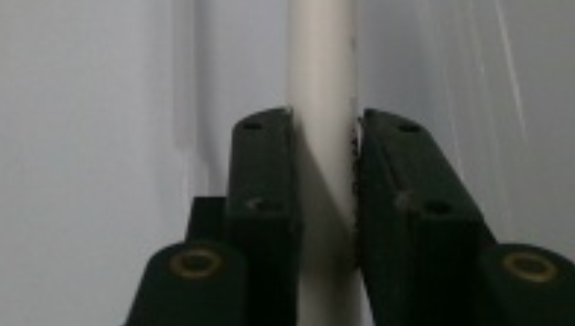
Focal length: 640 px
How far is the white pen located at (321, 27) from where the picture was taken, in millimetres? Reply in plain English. The white pen located at (321, 27) appears at a camera distance of 95 millimetres.
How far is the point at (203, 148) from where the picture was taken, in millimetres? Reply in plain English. The point at (203, 148) appears at a camera distance of 167 millimetres.
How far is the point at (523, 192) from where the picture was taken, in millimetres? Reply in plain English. The point at (523, 192) appears at a camera distance of 163 millimetres.
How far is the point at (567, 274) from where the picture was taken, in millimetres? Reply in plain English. The point at (567, 274) appears at a camera distance of 69 millimetres.
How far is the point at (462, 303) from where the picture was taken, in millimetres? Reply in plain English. The point at (462, 303) appears at a camera distance of 75 millimetres.
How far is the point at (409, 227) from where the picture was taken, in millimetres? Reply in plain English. The point at (409, 227) appears at a camera distance of 73 millimetres.
